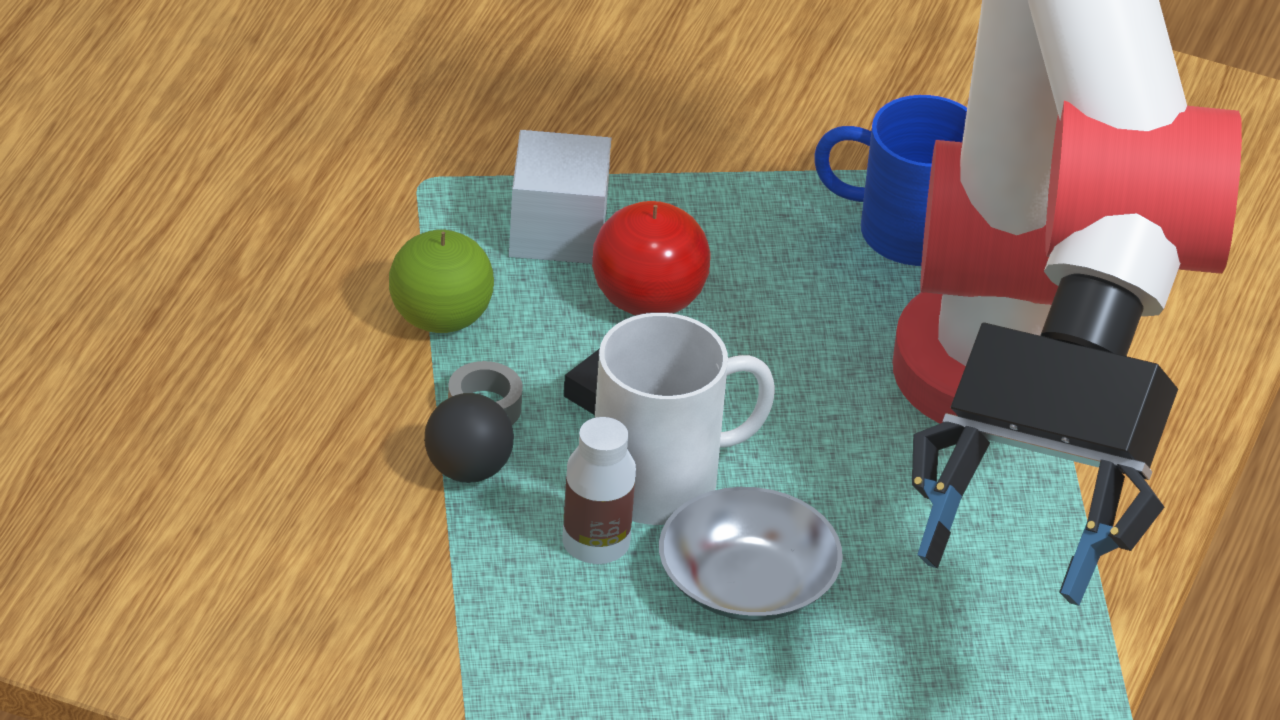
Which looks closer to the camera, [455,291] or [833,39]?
[455,291]

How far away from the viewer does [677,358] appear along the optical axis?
315.0cm

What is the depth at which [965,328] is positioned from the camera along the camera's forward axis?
10.502ft

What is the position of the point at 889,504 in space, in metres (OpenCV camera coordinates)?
(0.159, 0.092, 3.170)

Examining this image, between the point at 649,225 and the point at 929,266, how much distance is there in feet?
0.68

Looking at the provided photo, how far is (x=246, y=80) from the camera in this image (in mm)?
3449

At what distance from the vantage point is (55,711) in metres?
3.01

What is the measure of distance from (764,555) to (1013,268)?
0.788 ft

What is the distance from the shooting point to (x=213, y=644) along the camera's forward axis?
3.04 meters

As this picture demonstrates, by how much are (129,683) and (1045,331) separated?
0.59 m

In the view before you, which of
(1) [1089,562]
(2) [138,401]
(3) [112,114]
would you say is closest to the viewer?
(1) [1089,562]

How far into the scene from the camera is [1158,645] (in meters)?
3.10

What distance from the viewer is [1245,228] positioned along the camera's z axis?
339.3 centimetres

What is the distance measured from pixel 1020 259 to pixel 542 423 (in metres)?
0.33

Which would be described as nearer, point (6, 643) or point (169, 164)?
point (6, 643)

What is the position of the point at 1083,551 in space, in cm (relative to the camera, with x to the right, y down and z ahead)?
(25.7, 11.1, 288.4)

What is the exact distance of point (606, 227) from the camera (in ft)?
10.71

